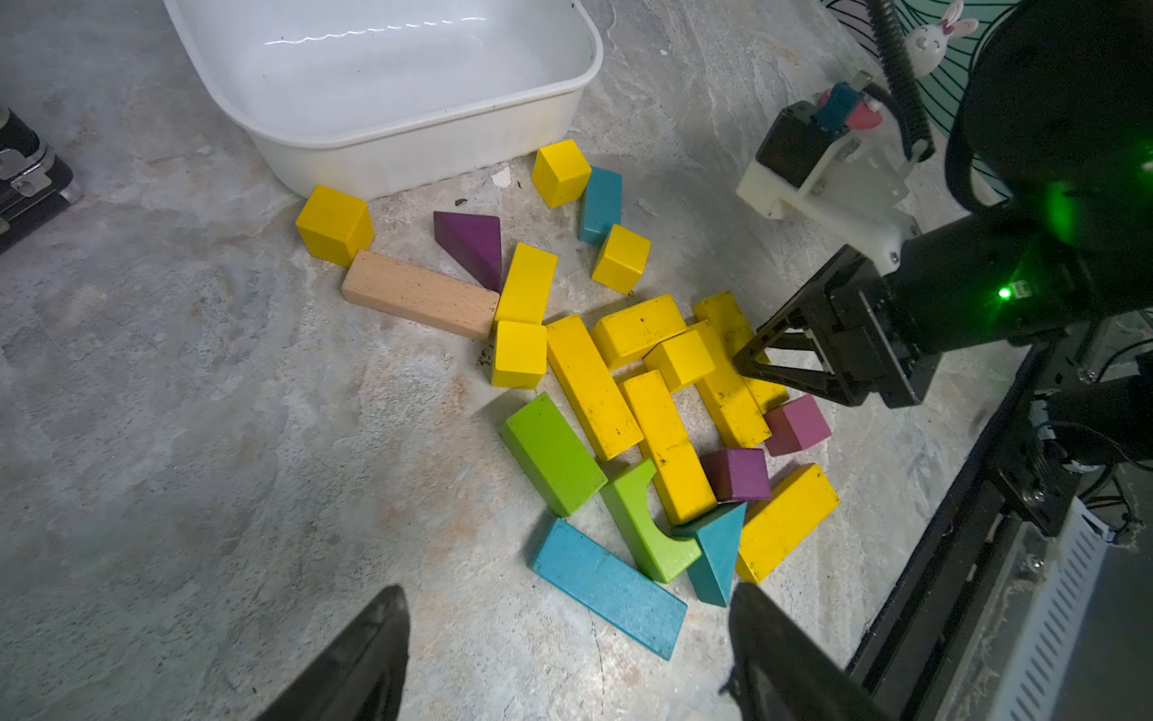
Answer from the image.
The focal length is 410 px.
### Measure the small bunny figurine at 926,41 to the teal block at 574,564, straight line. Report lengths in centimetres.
56.8 centimetres

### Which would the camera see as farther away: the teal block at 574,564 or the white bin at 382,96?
the white bin

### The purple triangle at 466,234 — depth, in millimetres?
255 millimetres

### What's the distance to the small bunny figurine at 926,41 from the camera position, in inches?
15.9 inches

